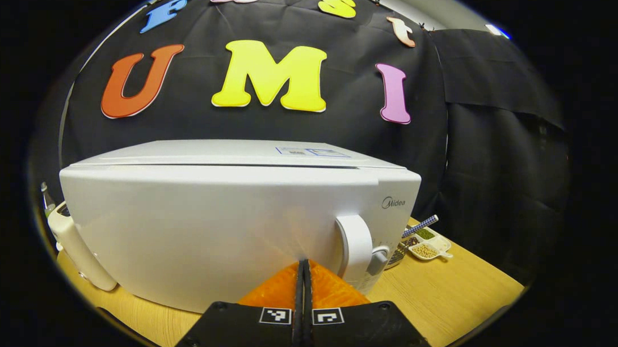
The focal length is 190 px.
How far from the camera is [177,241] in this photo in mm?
100

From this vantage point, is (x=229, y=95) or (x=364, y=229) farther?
(x=229, y=95)

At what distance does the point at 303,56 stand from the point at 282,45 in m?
0.09

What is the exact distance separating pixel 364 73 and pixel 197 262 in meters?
0.74

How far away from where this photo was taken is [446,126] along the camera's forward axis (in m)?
0.69

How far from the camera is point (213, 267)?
11.5cm

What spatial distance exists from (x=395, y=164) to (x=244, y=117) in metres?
0.57

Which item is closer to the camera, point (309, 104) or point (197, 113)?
point (197, 113)

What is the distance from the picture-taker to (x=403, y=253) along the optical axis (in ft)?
1.02

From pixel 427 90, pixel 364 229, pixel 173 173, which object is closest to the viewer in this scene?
pixel 173 173

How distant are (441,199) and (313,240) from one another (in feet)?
2.96

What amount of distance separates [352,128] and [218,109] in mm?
423

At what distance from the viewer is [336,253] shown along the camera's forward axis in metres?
0.15

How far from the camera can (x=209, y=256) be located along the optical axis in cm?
11.1

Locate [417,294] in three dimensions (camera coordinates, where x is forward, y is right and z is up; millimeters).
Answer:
(221, 206, -256)

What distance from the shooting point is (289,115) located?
1.689 feet

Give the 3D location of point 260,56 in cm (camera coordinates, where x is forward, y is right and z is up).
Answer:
(44.2, -15.1, 41.9)

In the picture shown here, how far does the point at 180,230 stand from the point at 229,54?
0.58 m

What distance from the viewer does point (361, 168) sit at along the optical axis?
6.13 inches

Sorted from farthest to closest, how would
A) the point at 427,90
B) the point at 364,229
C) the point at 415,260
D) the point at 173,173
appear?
the point at 427,90 > the point at 415,260 > the point at 364,229 > the point at 173,173

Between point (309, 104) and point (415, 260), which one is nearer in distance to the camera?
point (415, 260)

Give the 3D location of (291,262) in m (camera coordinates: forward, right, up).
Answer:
(0.134, -0.015, -0.084)

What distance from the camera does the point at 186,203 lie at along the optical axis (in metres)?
0.10
